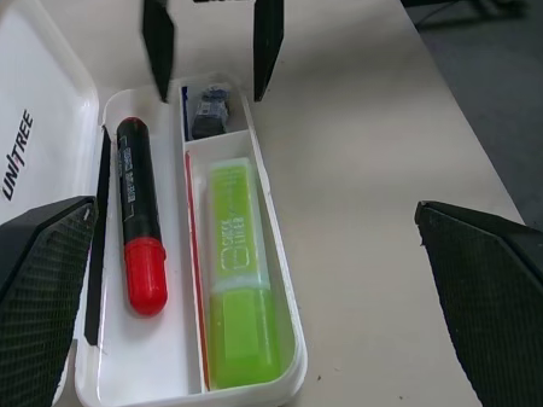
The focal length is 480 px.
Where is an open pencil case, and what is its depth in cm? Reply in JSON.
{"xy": [22, 147], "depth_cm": 20.6}
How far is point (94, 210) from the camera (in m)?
0.107
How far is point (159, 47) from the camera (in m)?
0.260
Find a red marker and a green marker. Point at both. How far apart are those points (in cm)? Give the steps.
Red marker: at (140, 216), depth ≈ 22.3 cm
Green marker: at (240, 255), depth ≈ 20.7 cm
Gap in the image plane ≈ 4.9 cm
Depth gap = 22.3 - 20.7 = 1.6 cm
Total distance = √(gap in the image plane² + depth gap²) = √(4.9² + 1.6²) = 5.2 cm
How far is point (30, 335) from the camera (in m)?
0.070
